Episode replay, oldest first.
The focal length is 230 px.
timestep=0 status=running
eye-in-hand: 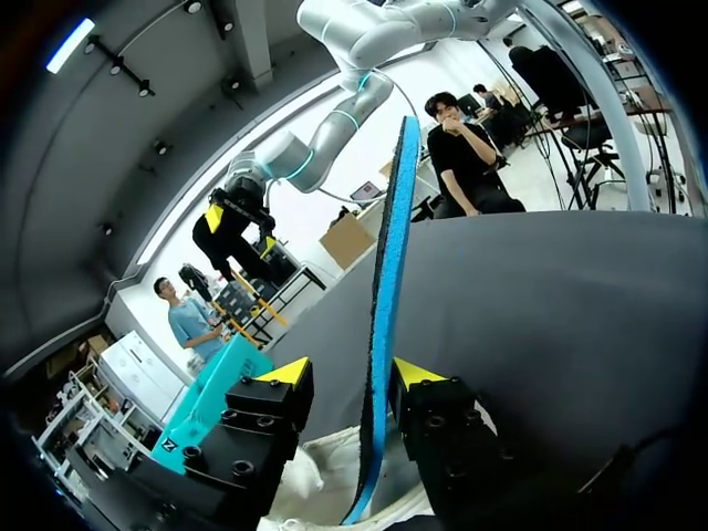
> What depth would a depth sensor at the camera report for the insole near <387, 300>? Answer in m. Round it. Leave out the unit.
0.08
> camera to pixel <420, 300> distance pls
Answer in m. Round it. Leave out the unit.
0.41
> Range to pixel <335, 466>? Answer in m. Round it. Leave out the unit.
0.12
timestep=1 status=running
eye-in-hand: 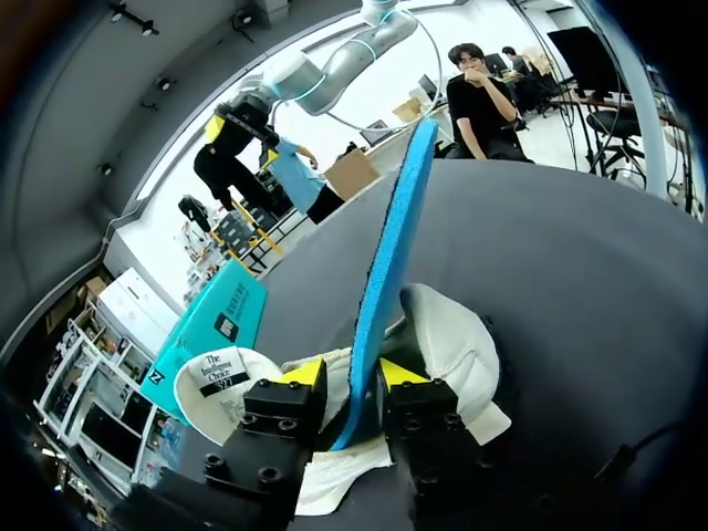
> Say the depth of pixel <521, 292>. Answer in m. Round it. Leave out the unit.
0.18
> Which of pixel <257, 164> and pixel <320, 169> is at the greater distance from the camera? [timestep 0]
pixel <320, 169>
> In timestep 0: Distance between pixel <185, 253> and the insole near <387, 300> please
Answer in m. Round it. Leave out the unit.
3.66
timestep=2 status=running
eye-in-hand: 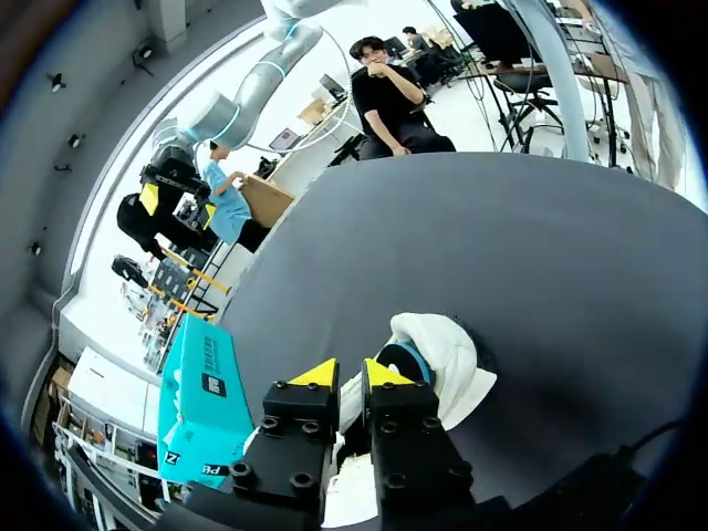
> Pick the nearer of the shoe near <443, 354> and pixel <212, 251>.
shoe near <443, 354>
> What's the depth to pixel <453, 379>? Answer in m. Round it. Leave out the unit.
0.14
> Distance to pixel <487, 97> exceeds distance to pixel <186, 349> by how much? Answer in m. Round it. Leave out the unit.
1.30
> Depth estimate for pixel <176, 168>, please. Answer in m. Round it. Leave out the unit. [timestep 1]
2.41
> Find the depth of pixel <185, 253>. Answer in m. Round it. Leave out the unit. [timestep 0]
2.78
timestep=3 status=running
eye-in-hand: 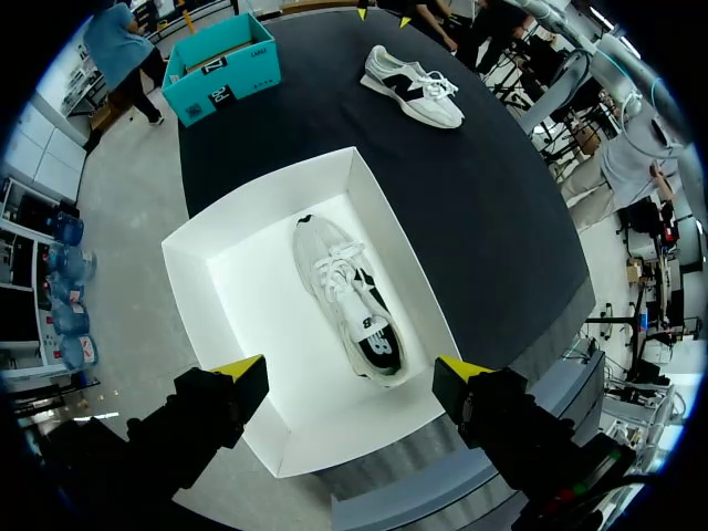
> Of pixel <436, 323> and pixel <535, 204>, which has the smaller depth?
pixel <436, 323>
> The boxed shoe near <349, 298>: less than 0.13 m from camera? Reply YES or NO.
NO.
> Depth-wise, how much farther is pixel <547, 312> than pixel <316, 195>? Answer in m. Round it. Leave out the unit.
0.06
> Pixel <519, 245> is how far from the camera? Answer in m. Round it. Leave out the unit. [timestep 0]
0.30
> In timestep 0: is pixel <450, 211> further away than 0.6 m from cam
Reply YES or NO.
YES.
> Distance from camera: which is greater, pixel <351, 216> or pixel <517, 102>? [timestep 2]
pixel <517, 102>
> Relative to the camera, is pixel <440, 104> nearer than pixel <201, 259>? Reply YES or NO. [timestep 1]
YES.
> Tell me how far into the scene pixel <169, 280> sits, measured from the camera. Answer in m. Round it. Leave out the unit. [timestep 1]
2.81
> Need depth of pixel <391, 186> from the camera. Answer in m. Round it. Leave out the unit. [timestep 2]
0.48
